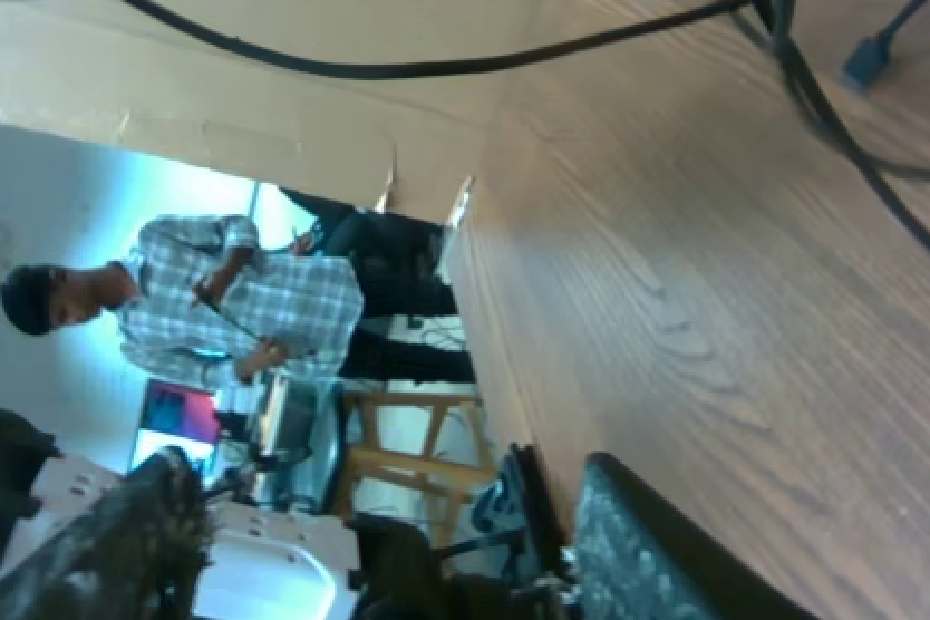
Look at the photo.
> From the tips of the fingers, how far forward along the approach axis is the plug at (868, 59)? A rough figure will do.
28cm
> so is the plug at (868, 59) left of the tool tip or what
no
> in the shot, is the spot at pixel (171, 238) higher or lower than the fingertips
higher
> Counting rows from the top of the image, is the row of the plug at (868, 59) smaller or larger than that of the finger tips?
smaller
